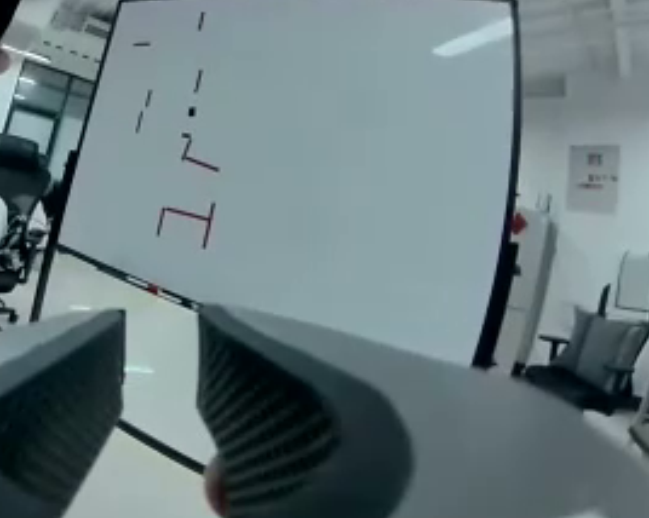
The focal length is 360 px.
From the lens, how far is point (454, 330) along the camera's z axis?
2.957ft

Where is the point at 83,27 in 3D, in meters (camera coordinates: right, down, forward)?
(-2.521, -2.483, 2.840)

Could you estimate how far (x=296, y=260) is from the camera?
913 millimetres

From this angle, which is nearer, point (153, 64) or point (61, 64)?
point (153, 64)

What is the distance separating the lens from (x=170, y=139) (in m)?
0.913

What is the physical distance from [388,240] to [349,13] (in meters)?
0.572

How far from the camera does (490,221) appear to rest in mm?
873

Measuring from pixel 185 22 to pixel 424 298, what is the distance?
0.980 metres

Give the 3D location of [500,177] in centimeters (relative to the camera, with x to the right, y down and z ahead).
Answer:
(40.1, -15.7, 86.1)

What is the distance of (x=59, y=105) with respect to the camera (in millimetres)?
3257

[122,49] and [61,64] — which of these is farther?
[61,64]

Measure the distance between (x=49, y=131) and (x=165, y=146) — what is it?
3781 mm

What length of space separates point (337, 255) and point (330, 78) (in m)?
0.426

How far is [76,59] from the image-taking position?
10.015ft

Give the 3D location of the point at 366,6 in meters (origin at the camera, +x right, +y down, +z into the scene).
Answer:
(0.158, -0.620, 0.838)

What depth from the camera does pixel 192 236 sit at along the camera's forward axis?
0.930 metres

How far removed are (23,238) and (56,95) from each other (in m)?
2.876

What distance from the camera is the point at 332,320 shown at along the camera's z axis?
0.919m

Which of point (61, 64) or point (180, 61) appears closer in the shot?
point (180, 61)

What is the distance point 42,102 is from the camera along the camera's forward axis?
3.094m

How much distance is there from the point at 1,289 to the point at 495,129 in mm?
2022
